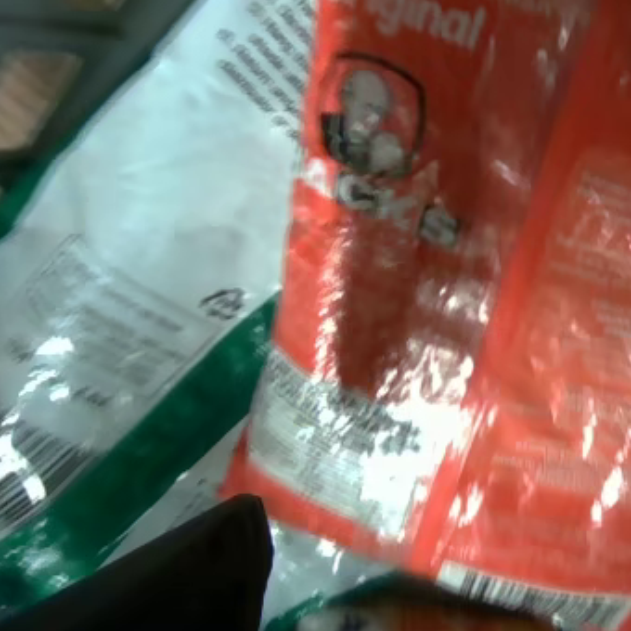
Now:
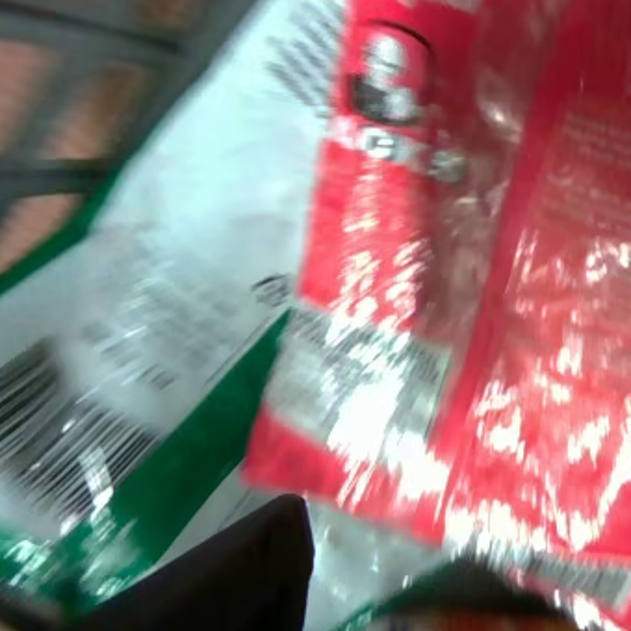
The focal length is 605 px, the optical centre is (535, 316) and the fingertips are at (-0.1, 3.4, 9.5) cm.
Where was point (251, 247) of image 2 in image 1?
[199, 262]
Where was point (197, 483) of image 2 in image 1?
[141, 493]
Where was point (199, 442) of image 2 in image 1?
[144, 456]
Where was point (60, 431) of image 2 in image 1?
out of view
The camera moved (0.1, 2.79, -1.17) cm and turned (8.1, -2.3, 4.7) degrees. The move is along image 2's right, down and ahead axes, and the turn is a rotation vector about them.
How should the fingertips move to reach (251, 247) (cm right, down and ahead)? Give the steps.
In image 1: (199, 262)
Lens distortion: small
Corrected for the turn = (199, 262) rotated by (-8.1, 2.3, -4.7) degrees = (230, 374)
Parallax in y = 374 - 247 = 127 px
Pixels from centre = 374 - 316 = 58 px
Depth = (focal length * move down - pixels from centre * move ahead) / parallax = (605 * 2.79 - 58 * (-1.17)) / 127 = (1687.95 - (-67.86)) / 127 = 1755.81 / 127 = 13.8 cm
Right of the camera = (x - centre x) * depth / focal length = (251 - 535) * 13.8 / 605 = -6.5 cm
Down from the camera = (y - centre y) * depth / focal length = (247 - 316) * 13.8 / 605 = -1.6 cm
From the fingertips = (right, down, depth) - fingertips = (-6.5, -1.6, 13.8) - (-0.1, 3.4, 9.5) = (-6.4, -5.0, 4.3) cm
Between the fingers? no
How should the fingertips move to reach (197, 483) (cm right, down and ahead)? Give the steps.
In image 1: (141, 493)
Lens distortion: small
Corrected for the turn = (141, 493) rotated by (-8.1, 2.3, -4.7) degrees = (173, 617)
Parallax in y = 617 - 483 = 134 px
Pixels from centre = 617 - 316 = 301 px
Depth = (focal length * move down - pixels from centre * move ahead) / parallax = (605 * 2.79 - 301 * (-1.17)) / 134 = (1687.95 - (-352.17)) / 134 = 2040.12 / 134 = 15.2 cm
Right of the camera = (x - centre x) * depth / focal length = (197 - 535) * 15.2 / 605 = -8.5 cm
Down from the camera = (y - centre y) * depth / focal length = (483 - 316) * 15.2 / 605 = 4.2 cm
From the fingertips = (right, down, depth) - fingertips = (-8.5, 4.2, 15.2) - (-0.1, 3.4, 9.5) = (-8.4, 0.8, 5.7) cm
Between the fingers? no
